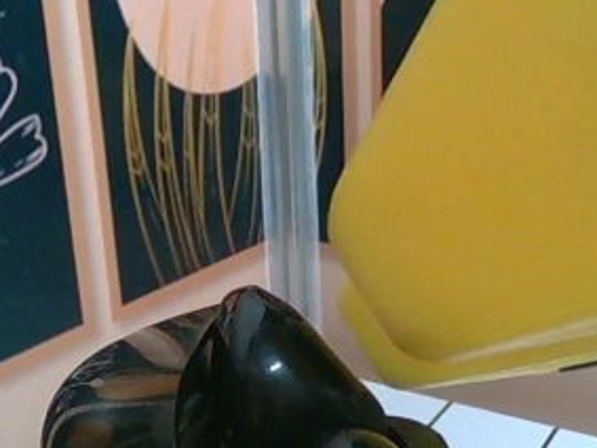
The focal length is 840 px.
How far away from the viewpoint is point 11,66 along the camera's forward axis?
60.2cm

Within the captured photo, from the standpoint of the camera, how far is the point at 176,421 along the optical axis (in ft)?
0.212

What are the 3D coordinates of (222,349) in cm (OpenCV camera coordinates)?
(-0.7, 1.2, 7.9)

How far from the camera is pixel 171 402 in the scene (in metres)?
0.066

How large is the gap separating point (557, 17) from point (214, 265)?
77.2cm

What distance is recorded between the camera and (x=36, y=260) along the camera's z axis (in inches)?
25.08

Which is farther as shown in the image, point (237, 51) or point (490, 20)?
point (237, 51)

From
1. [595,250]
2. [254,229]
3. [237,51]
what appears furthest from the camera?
[254,229]

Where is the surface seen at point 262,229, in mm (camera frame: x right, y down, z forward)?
(-36, 6, 878)

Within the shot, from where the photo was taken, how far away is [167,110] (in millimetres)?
738

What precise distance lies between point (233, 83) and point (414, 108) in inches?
29.96

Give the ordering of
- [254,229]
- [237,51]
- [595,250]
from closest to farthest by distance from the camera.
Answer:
[595,250] < [237,51] < [254,229]

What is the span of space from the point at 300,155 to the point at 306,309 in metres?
0.169

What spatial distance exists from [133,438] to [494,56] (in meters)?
0.039

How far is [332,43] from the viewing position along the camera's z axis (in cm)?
82.7

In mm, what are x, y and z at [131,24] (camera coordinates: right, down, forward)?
(-133, -160, 691)

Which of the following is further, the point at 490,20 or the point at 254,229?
the point at 254,229

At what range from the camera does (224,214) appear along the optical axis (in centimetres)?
82.3

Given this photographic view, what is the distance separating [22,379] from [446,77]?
2.067ft

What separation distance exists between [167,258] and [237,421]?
69.4 cm

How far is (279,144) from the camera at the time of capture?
85.9 cm

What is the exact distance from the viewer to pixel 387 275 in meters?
0.070

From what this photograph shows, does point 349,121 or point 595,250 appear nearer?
point 595,250
